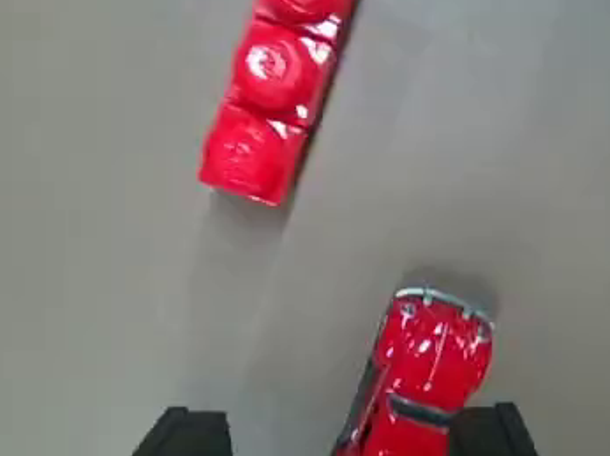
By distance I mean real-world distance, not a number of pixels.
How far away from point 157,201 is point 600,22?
0.203 meters

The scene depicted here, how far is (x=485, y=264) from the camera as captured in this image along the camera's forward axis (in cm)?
29.2

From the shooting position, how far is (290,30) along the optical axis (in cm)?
25.0

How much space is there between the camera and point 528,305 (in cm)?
29.2

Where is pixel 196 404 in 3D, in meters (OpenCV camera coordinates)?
(-0.047, 0.078, 0.312)

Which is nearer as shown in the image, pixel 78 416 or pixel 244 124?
pixel 244 124

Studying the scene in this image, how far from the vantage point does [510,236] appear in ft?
0.948

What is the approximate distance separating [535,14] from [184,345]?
0.208 meters

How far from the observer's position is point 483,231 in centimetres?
29.0

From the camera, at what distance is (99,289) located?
0.309 m

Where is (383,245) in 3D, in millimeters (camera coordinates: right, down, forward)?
(35, 8, 295)

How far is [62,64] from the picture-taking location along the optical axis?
29.6 centimetres

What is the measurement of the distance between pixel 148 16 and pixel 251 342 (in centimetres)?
14.5

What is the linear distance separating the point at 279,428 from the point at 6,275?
0.447 feet

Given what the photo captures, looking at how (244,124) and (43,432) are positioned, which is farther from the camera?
(43,432)

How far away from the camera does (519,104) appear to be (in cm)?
28.1

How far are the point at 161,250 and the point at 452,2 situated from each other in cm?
16.3

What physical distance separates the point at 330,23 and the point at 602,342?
0.181 meters

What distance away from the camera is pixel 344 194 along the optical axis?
0.963 ft

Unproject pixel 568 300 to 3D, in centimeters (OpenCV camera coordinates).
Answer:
(11.6, 3.2, 29.0)
